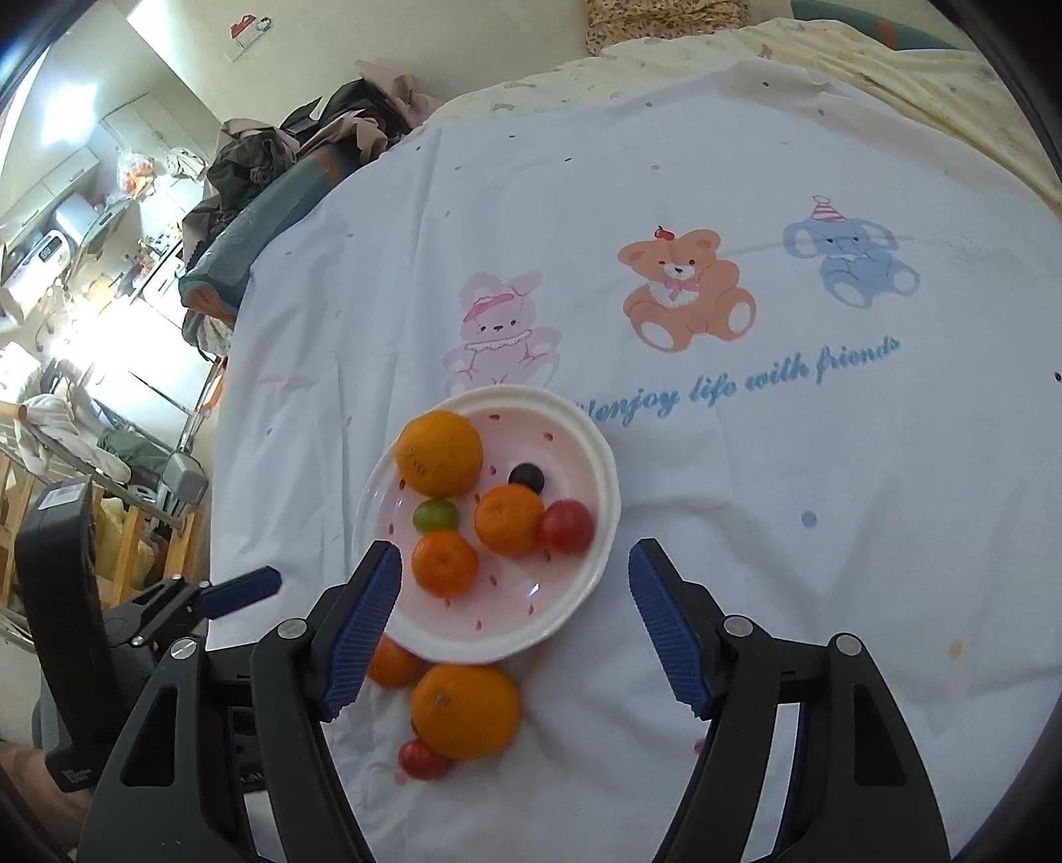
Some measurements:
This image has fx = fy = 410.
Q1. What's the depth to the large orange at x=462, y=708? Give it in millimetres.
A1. 181 millimetres

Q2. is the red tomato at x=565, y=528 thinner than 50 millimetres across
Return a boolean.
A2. True

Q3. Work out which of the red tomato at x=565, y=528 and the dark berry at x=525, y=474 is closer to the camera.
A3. The red tomato

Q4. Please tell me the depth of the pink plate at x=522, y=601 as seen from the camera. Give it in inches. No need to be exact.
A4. 9 inches

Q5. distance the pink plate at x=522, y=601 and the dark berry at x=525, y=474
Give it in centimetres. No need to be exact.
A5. 8 centimetres

